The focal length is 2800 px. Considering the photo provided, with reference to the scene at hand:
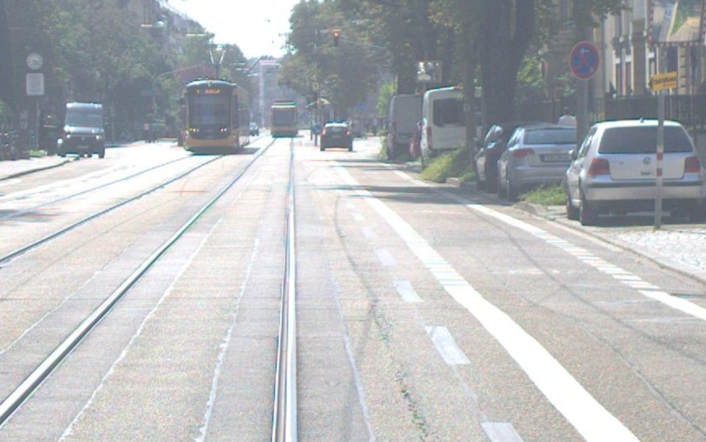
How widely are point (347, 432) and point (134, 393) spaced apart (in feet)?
7.06

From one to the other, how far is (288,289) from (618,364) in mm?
7022

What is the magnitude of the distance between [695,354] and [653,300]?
19.6 feet

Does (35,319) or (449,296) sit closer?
(35,319)

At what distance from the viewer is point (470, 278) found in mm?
26073

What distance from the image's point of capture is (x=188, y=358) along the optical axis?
17680 mm

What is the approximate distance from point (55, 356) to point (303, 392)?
8.64 feet

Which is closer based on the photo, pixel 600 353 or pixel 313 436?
pixel 313 436

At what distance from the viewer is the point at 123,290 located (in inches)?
947

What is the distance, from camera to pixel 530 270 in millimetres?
27469

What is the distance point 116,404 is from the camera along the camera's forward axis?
14810 millimetres

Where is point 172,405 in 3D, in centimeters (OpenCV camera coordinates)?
(-95, 97, 1473)

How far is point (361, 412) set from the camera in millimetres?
14623

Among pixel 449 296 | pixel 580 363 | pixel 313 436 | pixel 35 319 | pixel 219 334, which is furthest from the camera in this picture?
pixel 449 296

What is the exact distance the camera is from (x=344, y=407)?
582 inches

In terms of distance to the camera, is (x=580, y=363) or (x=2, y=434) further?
(x=580, y=363)

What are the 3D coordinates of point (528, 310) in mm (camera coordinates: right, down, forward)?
(1381, 693, 22129)

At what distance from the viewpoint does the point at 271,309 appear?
71.3 ft

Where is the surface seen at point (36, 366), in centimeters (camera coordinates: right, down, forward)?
(-194, 89, 1712)

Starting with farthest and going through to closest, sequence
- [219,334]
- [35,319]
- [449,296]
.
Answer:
[449,296], [35,319], [219,334]

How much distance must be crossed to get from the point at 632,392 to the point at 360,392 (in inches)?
60.9

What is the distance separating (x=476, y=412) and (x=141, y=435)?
2.00 m

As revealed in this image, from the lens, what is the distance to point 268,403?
14998 millimetres
